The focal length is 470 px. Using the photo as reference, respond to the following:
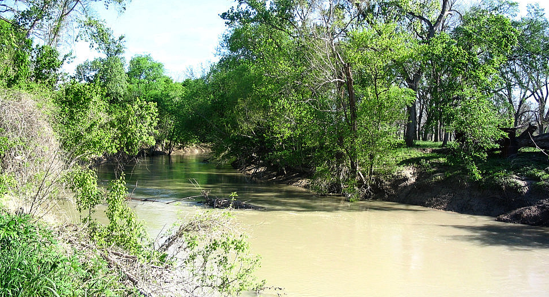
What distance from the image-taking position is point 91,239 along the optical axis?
7.36 meters

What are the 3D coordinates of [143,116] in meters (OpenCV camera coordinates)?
(-2.46, -0.61, 8.89)

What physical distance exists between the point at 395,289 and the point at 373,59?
11.3m

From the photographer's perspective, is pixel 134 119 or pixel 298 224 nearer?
pixel 134 119

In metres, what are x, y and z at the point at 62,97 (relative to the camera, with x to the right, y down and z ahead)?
(-4.89, -1.19, 10.94)

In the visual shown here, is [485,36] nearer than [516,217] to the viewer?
No

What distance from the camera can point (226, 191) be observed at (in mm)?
23579

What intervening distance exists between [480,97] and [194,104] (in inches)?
790

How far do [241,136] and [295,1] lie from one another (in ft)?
27.9

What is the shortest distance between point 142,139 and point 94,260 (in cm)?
346

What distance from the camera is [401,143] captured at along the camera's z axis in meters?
20.2

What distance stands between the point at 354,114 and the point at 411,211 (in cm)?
437

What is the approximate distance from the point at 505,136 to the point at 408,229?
5.82 m

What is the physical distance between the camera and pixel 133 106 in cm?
916

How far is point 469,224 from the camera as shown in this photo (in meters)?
15.4

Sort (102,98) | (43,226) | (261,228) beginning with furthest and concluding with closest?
(261,228)
(102,98)
(43,226)

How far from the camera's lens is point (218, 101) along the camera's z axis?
31.4 metres

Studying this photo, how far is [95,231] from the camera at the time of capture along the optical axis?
25.3 ft

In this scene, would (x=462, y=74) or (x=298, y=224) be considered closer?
(x=298, y=224)

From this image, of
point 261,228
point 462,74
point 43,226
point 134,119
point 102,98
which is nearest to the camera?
point 43,226

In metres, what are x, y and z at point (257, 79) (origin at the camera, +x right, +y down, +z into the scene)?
(-0.96, -3.86, 26.49)

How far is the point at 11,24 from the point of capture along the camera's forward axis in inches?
590

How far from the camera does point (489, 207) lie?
1682 centimetres
